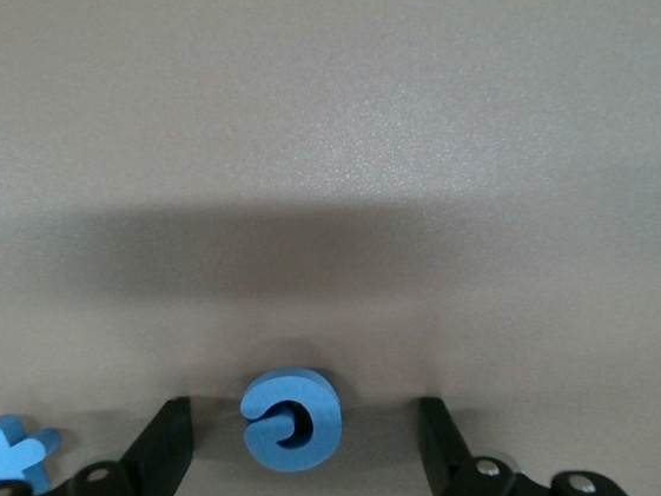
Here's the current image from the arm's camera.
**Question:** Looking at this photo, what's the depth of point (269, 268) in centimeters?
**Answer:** It's 14.1 cm away.

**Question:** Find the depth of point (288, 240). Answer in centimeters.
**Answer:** It's about 14.0 cm away.

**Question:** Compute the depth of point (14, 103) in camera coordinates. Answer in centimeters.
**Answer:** Estimated at 13.8 cm.

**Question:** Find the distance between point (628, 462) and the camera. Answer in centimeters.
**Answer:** 14.2 cm.

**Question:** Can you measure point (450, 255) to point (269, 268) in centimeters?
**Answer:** The distance is about 5.6 cm.

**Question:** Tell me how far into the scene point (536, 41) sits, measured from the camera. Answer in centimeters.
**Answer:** Maybe 13.2 cm.

